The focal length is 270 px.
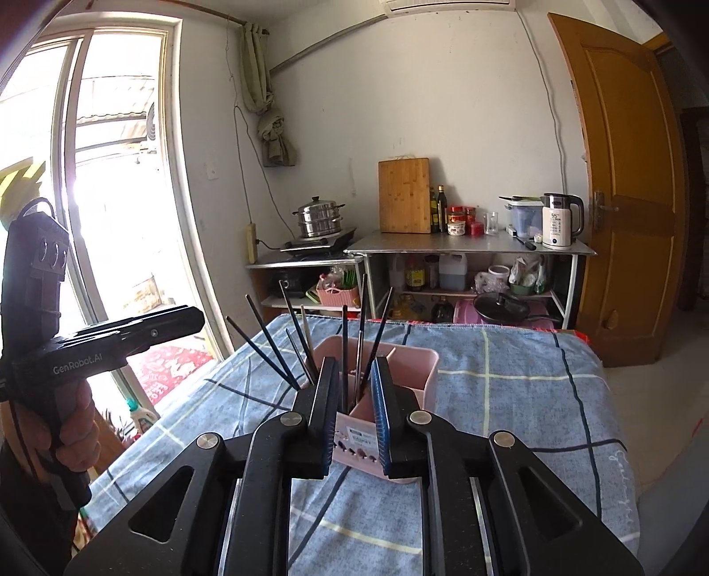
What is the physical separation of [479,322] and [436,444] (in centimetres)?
133.6

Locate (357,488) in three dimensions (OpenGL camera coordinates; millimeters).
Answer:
(6, -229, -270)

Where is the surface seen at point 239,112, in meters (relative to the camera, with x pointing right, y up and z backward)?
(-0.695, 1.143, -1.291)

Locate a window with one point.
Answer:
(111, 199)

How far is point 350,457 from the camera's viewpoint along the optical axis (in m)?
0.303

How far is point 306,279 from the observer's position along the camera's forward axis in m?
1.597

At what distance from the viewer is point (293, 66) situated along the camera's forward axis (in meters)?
1.361

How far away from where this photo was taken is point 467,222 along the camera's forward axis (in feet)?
4.495

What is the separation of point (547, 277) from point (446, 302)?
2.122 feet

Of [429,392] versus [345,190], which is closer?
[429,392]

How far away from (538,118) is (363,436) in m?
1.707

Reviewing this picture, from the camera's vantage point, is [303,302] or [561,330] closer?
[561,330]

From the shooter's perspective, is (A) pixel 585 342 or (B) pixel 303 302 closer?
(A) pixel 585 342

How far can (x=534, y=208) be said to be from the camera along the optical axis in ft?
3.471

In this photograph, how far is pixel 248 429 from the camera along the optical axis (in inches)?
14.87

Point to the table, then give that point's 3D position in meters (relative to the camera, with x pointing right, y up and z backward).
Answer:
(532, 399), at (0.279, -0.158, -0.335)

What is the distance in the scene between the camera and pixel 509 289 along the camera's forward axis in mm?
1311

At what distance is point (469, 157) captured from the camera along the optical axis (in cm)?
127.9

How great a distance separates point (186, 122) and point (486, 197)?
1.691m
